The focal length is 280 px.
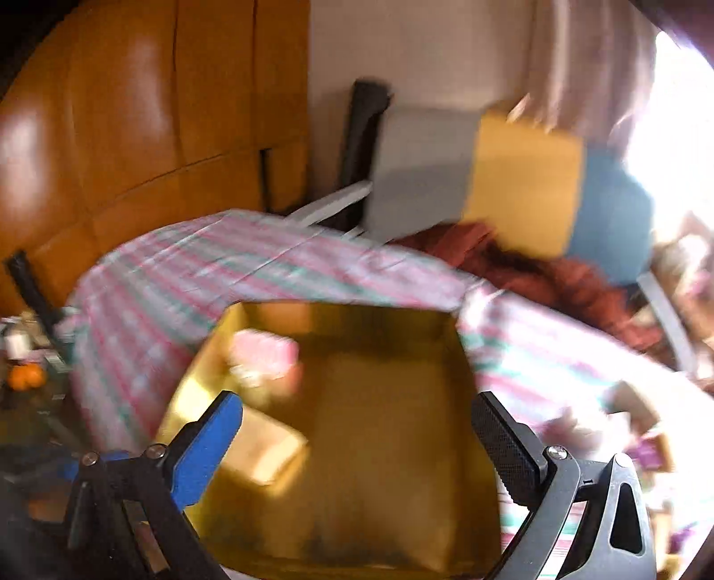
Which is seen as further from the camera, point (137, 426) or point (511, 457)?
point (137, 426)

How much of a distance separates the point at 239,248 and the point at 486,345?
51.1 centimetres

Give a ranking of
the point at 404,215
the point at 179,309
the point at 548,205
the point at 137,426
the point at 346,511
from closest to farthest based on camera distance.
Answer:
1. the point at 346,511
2. the point at 137,426
3. the point at 179,309
4. the point at 548,205
5. the point at 404,215

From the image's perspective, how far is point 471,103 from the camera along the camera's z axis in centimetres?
83.1

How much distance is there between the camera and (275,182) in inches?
45.48

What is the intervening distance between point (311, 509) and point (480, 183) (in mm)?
968

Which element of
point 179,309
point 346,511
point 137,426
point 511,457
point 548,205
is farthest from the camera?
point 548,205

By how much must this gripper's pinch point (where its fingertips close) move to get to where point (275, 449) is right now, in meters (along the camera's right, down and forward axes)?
(-0.064, 0.071, 0.060)

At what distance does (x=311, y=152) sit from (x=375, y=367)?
4.600 feet

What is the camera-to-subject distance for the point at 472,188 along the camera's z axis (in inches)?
31.84

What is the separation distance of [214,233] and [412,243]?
49.8 cm

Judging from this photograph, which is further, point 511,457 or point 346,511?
point 346,511

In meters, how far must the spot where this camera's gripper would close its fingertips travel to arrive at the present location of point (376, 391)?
0.16

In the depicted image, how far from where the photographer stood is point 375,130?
0.96 metres

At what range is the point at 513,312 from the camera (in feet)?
1.28

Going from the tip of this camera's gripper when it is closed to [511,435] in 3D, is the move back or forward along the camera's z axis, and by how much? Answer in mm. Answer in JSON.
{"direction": "back", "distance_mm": 54}

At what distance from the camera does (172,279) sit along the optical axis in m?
0.47

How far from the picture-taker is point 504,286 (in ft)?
1.57

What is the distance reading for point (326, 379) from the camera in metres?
0.29

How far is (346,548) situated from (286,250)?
503mm

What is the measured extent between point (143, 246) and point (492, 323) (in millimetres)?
864

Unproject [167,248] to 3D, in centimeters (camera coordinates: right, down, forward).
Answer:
(-48.8, -16.5, 57.7)

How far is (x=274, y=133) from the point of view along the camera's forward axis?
1.04 meters

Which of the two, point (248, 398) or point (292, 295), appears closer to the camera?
point (248, 398)

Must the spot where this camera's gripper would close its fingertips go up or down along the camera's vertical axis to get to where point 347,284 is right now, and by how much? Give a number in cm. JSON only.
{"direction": "up", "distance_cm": 8.0}

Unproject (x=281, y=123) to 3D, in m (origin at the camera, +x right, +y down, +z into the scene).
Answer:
(-0.353, -0.894, 1.044)

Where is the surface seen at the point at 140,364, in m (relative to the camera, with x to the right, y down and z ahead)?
(-0.303, 0.074, 0.294)
